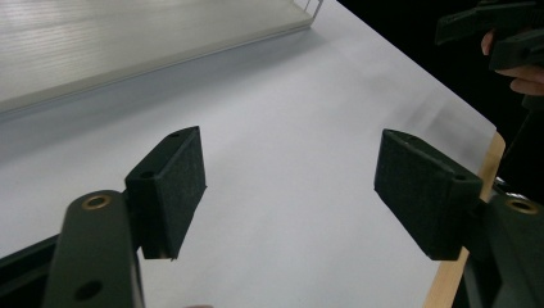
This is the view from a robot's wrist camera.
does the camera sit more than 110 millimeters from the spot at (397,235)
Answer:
yes
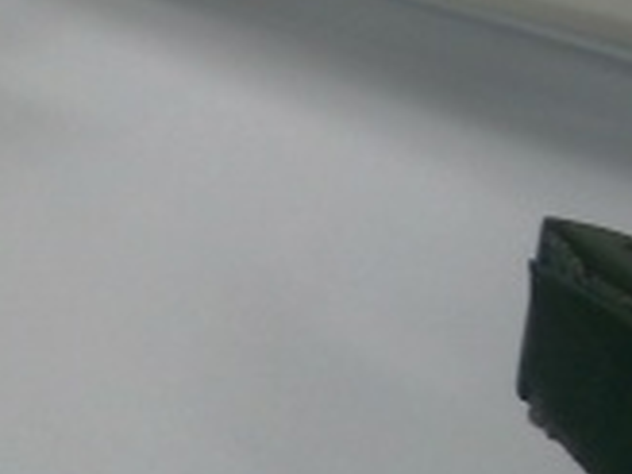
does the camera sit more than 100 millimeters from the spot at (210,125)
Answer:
yes
